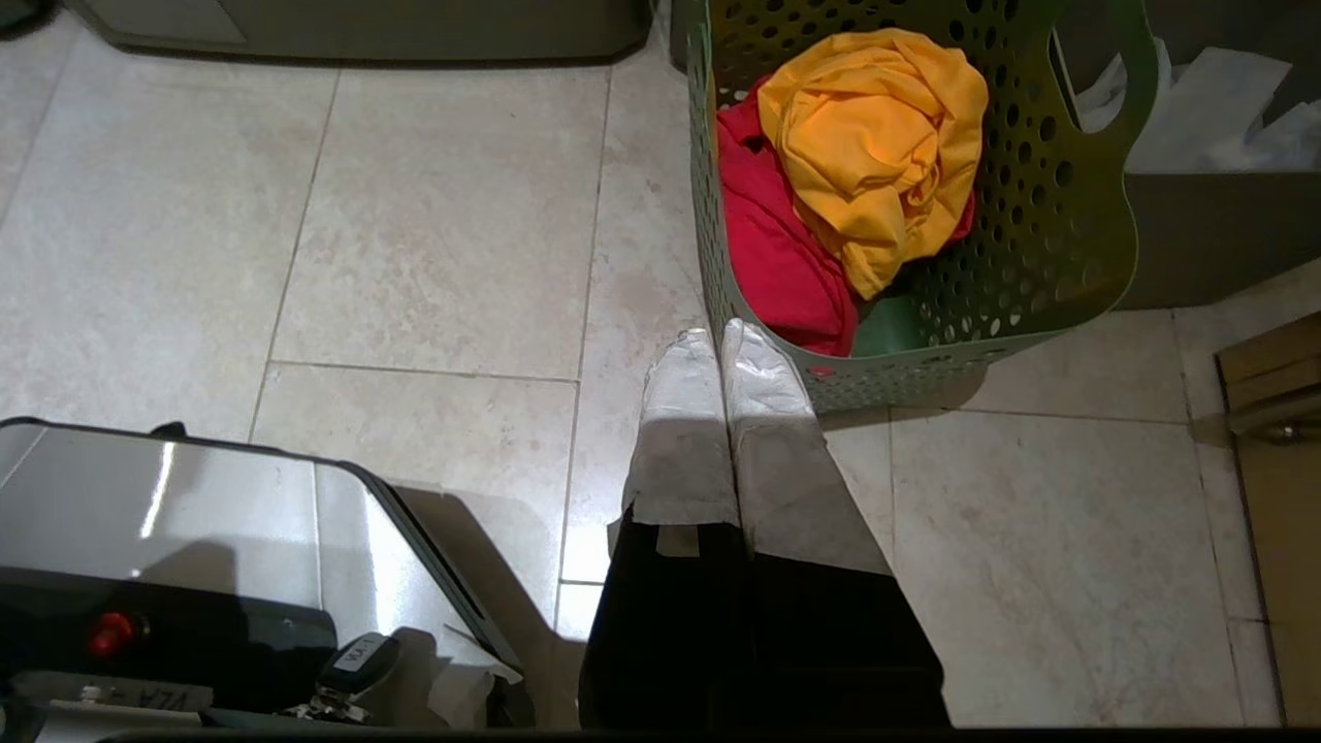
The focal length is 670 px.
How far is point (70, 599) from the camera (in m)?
0.404
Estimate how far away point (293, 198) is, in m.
0.772
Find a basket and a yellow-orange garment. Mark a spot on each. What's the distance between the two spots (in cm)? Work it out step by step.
Basket: at (1034, 275), depth ≈ 53.7 cm
Yellow-orange garment: at (873, 101), depth ≈ 56.0 cm
Difference in the image plane ≈ 19.4 cm
Depth difference = 56.0 − 53.7 = 2.3 cm
Total distance = √(difference in the image plane² + depth difference²) = √(19.4² + 2.3²) = 19.5 cm
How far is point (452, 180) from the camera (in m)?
0.787
